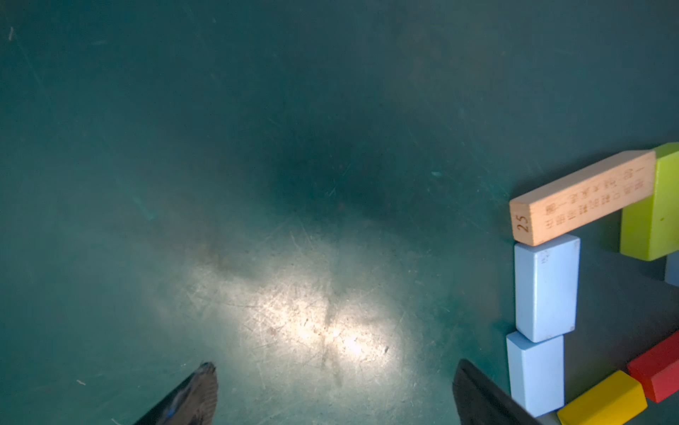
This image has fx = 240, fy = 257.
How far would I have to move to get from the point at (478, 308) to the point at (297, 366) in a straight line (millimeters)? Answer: Approximately 120 millimeters
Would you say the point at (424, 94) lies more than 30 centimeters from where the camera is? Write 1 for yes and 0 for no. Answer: 0
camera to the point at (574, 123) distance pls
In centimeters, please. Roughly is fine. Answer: Approximately 13 centimeters
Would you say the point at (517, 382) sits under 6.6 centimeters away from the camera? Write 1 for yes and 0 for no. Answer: 0
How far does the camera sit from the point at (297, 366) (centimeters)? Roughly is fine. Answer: Approximately 15 centimeters
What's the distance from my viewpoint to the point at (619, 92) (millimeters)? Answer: Approximately 129 millimeters
